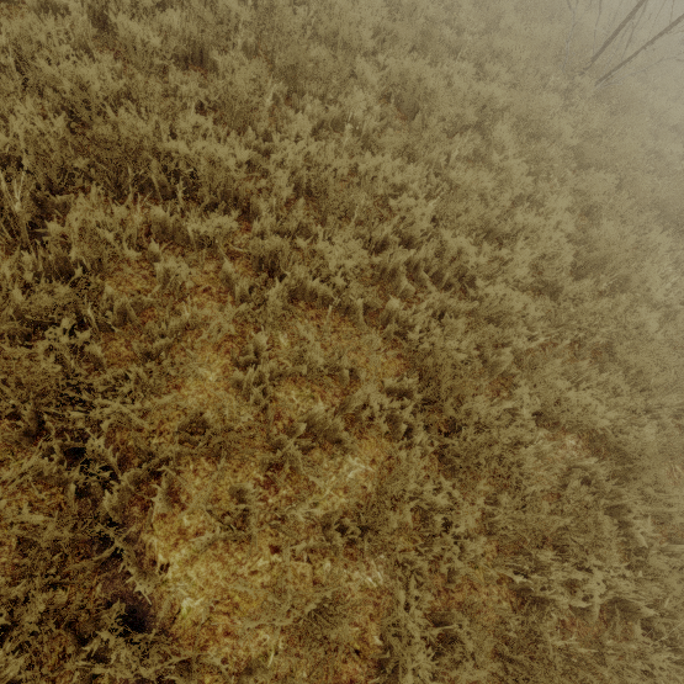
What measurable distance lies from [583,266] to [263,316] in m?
4.35

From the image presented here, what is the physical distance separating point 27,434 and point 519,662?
3.67 meters

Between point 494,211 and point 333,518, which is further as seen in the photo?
point 494,211

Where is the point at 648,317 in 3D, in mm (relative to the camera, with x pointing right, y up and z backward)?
(3738, 294, -4915)

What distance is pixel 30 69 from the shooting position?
3.92 metres

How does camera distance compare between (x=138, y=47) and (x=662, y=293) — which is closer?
(x=138, y=47)

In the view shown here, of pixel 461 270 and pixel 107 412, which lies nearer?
pixel 107 412

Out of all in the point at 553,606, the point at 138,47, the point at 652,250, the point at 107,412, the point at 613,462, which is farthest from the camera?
the point at 652,250

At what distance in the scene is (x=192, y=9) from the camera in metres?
4.89

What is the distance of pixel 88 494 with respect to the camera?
252 cm

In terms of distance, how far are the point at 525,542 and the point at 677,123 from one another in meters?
10.3

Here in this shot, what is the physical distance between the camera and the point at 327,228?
13.0ft

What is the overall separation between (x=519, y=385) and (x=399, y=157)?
3.03 meters

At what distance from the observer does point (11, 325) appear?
8.37ft

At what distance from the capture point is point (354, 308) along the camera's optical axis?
3739mm

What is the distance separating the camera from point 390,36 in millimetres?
6276

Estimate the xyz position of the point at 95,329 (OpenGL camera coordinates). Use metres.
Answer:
(-1.92, 0.09, -3.02)

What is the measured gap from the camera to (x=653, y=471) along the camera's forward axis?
386cm

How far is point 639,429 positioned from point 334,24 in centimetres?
608

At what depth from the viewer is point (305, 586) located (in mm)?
2705

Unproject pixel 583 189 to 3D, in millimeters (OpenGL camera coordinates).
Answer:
(3458, 2185, -5803)

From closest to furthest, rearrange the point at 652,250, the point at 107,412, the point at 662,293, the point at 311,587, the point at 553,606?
the point at 107,412 → the point at 311,587 → the point at 553,606 → the point at 662,293 → the point at 652,250

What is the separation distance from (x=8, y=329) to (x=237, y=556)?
216 centimetres
